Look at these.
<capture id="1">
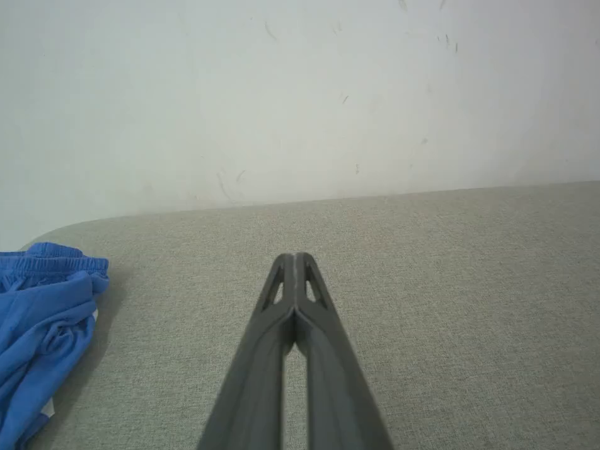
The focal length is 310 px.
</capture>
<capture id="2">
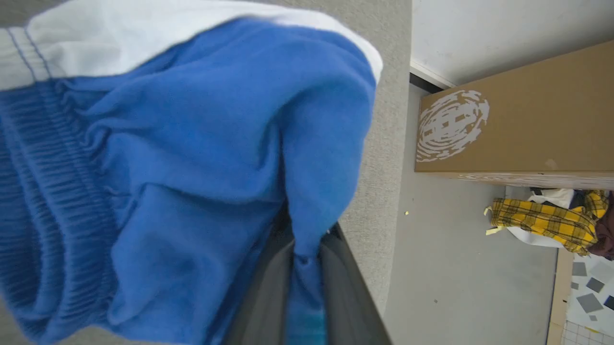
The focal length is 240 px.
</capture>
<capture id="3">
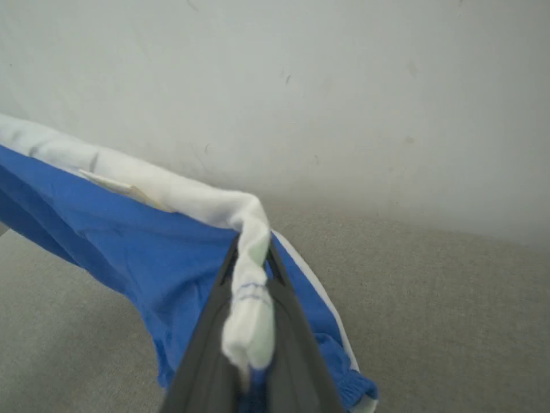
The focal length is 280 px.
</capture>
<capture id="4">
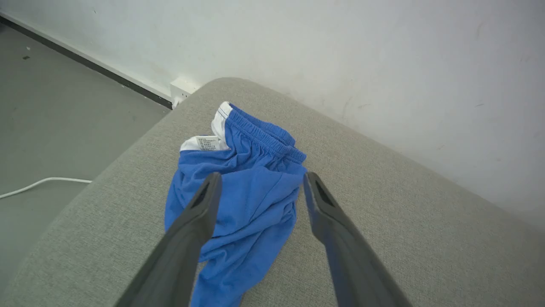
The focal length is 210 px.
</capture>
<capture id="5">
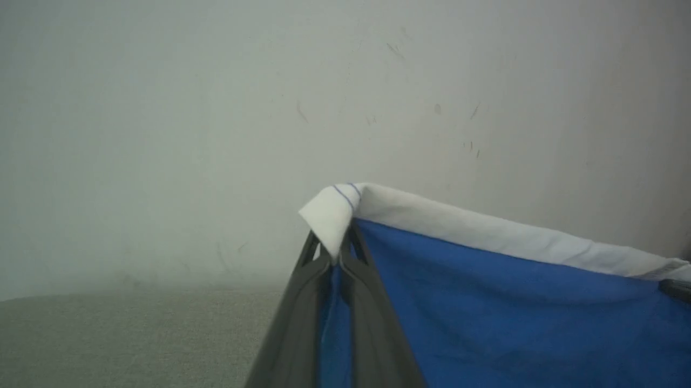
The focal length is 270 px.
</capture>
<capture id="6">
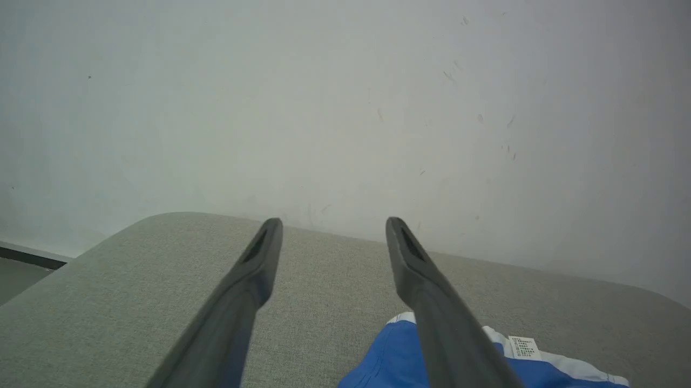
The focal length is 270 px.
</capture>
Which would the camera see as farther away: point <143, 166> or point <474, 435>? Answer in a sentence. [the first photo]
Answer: It would be point <143, 166>.
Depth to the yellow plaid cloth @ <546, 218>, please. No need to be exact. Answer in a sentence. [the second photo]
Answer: The depth is 807 mm.
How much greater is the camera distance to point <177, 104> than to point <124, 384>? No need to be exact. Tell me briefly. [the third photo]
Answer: Roughly 218 mm.
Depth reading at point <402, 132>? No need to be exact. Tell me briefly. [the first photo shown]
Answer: Depth: 558 mm.
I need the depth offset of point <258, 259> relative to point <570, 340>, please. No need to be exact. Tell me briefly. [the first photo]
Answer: Around 104 mm deeper.
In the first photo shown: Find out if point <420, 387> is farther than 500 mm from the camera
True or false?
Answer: False.
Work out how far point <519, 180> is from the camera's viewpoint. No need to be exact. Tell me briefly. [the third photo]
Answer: 330 mm from the camera.
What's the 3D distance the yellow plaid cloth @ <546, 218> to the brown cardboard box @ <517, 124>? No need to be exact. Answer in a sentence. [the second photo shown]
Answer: It's about 546 mm.
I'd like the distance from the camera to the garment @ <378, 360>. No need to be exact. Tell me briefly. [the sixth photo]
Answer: Close to 240 mm.
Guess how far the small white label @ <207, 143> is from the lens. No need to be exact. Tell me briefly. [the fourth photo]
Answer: 261 mm, roughly.
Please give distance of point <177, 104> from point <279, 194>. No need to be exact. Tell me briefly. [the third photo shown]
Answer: About 231 mm.
